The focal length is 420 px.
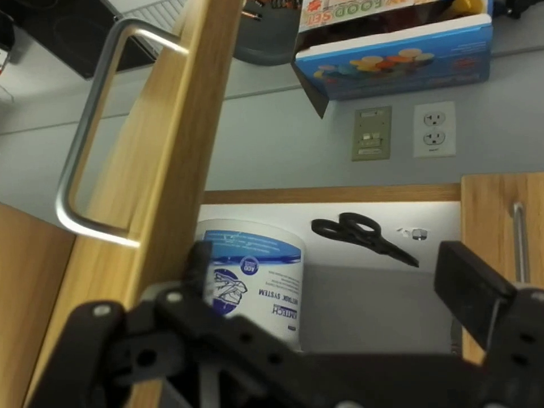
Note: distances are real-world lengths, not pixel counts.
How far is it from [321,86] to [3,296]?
2.079 feet

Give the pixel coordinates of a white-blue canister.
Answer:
(261, 277)

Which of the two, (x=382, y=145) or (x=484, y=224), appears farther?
(x=382, y=145)

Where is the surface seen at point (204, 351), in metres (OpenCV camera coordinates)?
(-0.015, 0.033, 0.093)

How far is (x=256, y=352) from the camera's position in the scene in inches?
3.44

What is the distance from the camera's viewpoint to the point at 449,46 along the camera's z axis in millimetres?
642

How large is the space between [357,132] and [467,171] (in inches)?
8.60

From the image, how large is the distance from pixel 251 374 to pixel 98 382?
33 millimetres

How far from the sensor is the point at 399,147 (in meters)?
0.820

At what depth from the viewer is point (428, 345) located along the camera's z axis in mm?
582

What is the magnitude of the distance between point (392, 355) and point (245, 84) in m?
0.999

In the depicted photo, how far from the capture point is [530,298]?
12.0cm

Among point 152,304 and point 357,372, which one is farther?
point 152,304

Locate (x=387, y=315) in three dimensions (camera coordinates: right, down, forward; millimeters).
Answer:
(165, 161, 612)

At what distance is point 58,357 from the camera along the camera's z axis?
3.49 inches

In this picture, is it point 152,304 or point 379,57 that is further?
point 379,57

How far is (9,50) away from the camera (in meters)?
1.058

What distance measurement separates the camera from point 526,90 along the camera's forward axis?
0.758 meters
